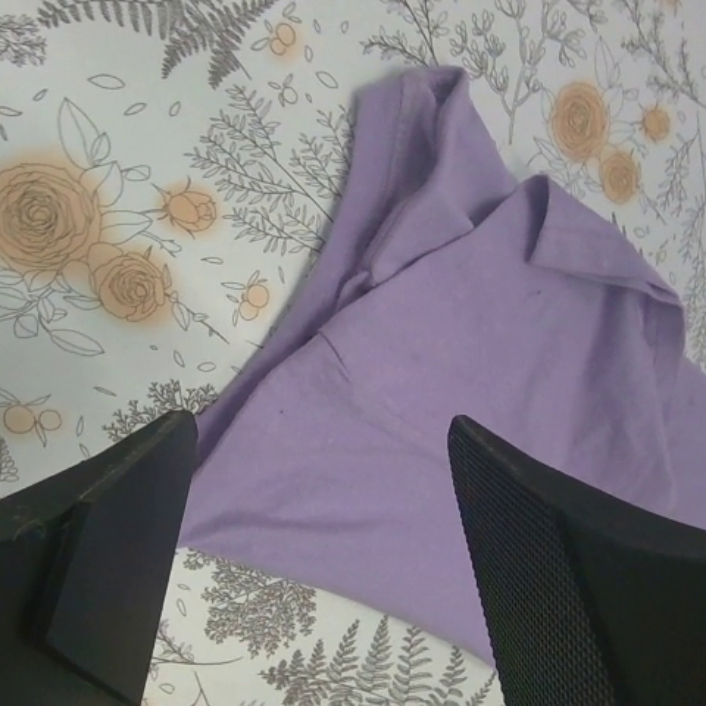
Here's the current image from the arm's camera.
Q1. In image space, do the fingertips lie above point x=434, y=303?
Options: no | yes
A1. no

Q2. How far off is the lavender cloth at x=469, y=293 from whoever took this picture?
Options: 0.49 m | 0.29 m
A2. 0.29 m

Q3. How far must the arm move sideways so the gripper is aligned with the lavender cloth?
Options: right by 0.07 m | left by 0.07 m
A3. right by 0.07 m

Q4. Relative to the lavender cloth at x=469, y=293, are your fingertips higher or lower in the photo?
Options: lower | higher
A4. lower

